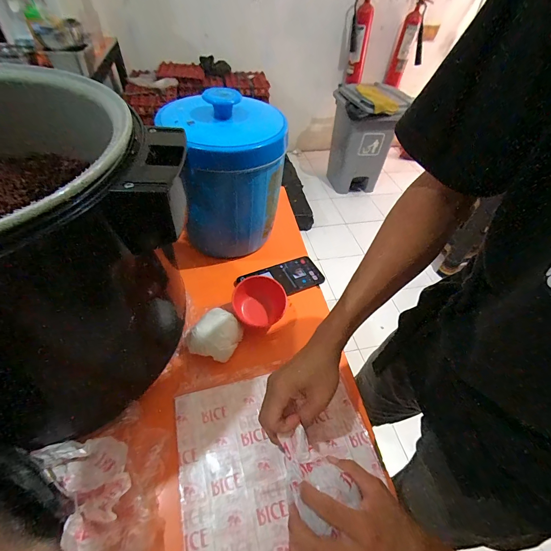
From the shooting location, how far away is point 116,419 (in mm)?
400

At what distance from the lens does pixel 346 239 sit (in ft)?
6.977

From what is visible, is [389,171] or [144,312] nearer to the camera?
[144,312]

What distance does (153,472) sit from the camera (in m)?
0.376

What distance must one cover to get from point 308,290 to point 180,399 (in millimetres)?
294

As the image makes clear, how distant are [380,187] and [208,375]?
237.1 centimetres

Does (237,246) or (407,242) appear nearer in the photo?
(407,242)

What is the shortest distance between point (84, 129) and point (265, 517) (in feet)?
1.941

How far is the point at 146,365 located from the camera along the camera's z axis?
45.3 centimetres

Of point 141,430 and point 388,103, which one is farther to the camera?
point 388,103

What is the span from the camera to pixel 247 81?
7.277 feet

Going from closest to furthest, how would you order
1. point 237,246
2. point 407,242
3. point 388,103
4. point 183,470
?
1. point 407,242
2. point 183,470
3. point 237,246
4. point 388,103

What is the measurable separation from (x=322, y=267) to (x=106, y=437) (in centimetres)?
159.2

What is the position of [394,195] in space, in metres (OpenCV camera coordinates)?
(0.981, -0.663, 2.527)

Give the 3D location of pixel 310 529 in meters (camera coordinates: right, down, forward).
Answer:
(0.036, 0.257, 0.310)

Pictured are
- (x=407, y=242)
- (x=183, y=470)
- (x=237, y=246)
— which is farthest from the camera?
(x=237, y=246)

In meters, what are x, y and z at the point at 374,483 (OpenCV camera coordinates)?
(0.107, 0.226, 0.331)

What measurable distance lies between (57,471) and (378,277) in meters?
0.454

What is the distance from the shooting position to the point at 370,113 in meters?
1.962

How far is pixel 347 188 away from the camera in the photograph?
2356 millimetres

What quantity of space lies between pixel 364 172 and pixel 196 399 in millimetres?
2285

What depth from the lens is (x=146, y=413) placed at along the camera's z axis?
1.363 ft

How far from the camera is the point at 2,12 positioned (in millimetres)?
1857
